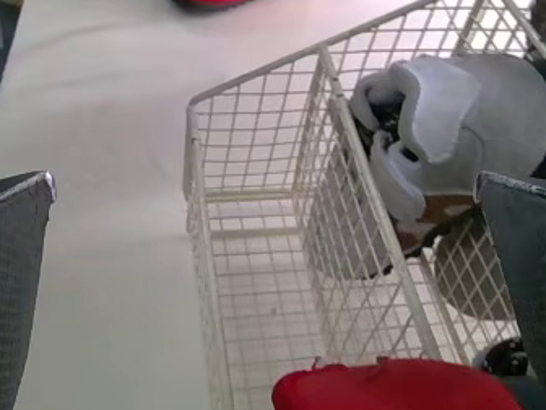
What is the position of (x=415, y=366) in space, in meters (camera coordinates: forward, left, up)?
(0.156, -0.034, -0.038)

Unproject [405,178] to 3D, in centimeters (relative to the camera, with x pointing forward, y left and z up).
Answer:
(24.7, -5.0, 1.1)

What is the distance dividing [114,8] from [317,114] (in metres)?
0.280

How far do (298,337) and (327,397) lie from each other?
0.734 feet

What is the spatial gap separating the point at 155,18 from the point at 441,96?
1.187 feet

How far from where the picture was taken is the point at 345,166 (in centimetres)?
27.6

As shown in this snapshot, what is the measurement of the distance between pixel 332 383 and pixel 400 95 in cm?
14.1

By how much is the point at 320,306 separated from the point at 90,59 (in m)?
0.264

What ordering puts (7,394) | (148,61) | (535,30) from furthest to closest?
(148,61) → (535,30) → (7,394)

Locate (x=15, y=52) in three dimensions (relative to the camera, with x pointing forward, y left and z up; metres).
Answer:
(0.472, 0.202, 0.119)

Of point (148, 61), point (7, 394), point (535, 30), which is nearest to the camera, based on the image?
point (7, 394)

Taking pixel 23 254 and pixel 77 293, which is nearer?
pixel 23 254

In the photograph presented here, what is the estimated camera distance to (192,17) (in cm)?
53.2

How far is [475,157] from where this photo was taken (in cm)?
22.5

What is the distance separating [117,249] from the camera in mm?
380

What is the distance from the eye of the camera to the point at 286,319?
0.370m

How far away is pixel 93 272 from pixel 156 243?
4.2 centimetres

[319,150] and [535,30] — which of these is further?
[319,150]

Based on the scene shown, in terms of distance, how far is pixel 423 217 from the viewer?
25.0 cm

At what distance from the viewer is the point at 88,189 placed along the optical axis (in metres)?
0.403

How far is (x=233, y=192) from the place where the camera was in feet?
1.363

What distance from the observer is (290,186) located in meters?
0.425
